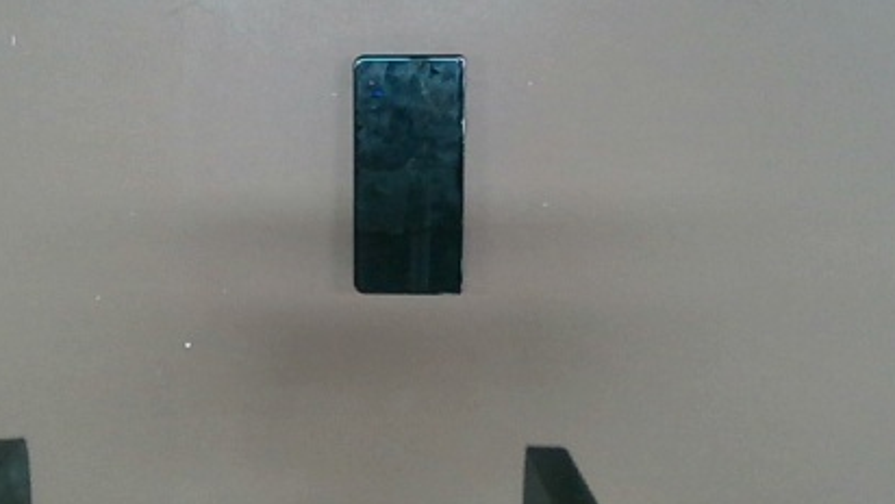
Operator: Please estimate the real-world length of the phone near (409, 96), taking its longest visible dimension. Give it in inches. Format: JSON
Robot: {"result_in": 6.1}
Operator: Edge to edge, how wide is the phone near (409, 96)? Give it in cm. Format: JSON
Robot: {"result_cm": 6.9}
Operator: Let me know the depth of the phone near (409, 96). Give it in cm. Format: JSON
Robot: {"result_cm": 53.8}
